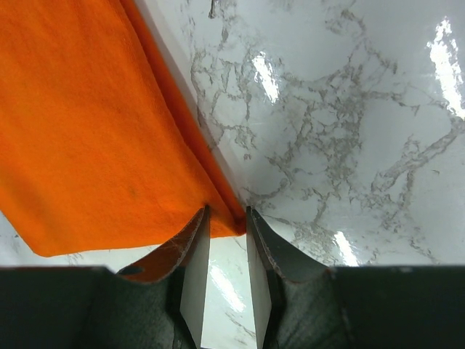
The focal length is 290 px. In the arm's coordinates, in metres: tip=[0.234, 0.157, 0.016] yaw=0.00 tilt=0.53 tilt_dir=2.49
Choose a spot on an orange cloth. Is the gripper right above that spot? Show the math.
Orange cloth: at (109, 166)
Spot straight below the gripper: (227, 214)
Error right in the image ≈ -0.068 m
Error up in the image ≈ 0.018 m
Image right, in the arm's axes = (cos(yaw), sin(yaw)) = (cos(0.00), sin(0.00)) = (1.000, 0.000)
Image up, in the arm's axes = (-sin(yaw), cos(yaw)) = (0.000, 1.000)
Move = error right * image right + error up * image up = -0.068 * (1.000, 0.000) + 0.018 * (0.000, 1.000) = (-0.068, 0.018) m
Target = tip + move = (0.234, 0.157) + (-0.068, 0.018) = (0.166, 0.175) m
Distance to move = sqrt((-0.068)^2 + 0.018^2) = 0.070 m
Lined up (within 0.02 m)? 0.070 >= 0.02, so no
